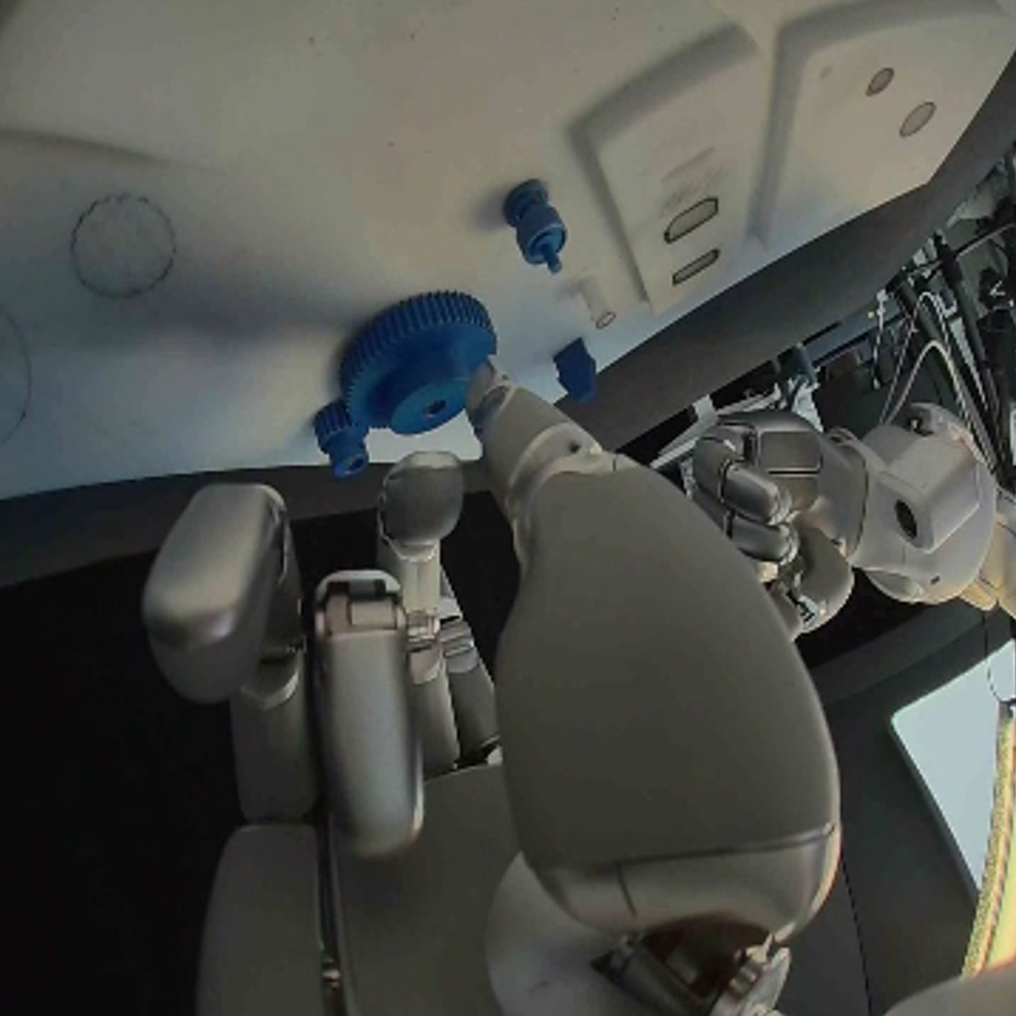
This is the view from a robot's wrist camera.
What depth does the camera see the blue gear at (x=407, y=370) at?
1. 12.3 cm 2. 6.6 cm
1.

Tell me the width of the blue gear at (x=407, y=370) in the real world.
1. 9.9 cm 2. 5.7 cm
2.

